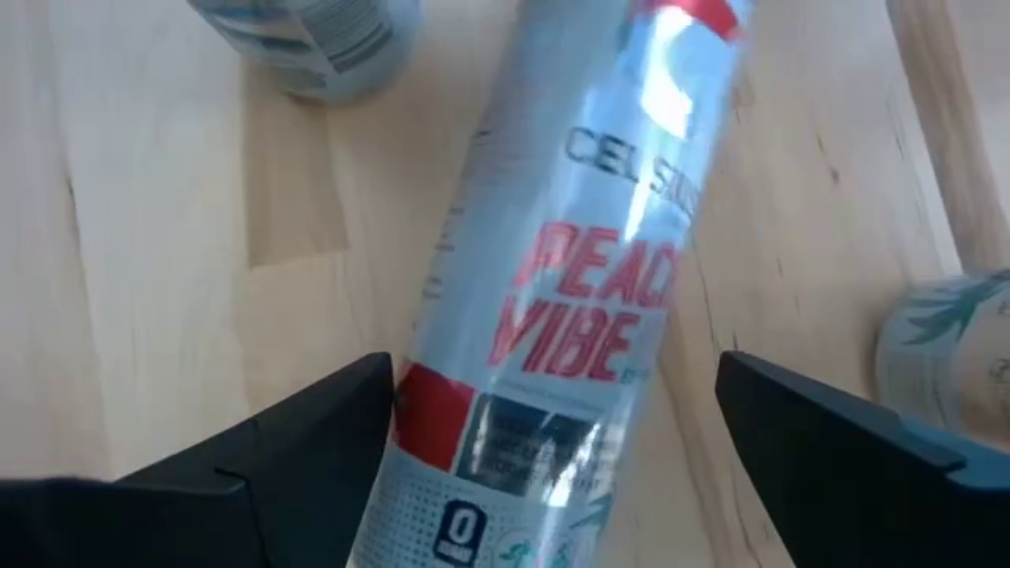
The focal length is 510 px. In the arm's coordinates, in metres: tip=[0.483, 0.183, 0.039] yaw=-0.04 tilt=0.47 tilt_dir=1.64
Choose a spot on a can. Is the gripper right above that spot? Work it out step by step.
Can: pixel (548, 284)
Spot straight below the gripper: (564, 371)
Error right in the picture: about -0.004 m
Error up in the picture: about 0.016 m
Picture right, in the arm's axes = (cos(yaw), sin(yaw)) = (cos(-0.04), sin(-0.04)) = (0.999, -0.040)
Picture up, in the arm's axes = (-sin(yaw), cos(yaw)) = (0.040, 0.999)
Move = error right * picture right + error up * picture up = -0.004 * (0.999, -0.040) + 0.016 * (0.040, 0.999) = (-0.003, 0.016) m
New position = tip + move = (0.483, 0.183) + (-0.003, 0.016) = (0.480, 0.199) m
Length of the move = sqrt((-0.003)^2 + 0.016^2) = 0.016 m
Lined up (within 0.02 m)? 0.016 < 0.02, so yes
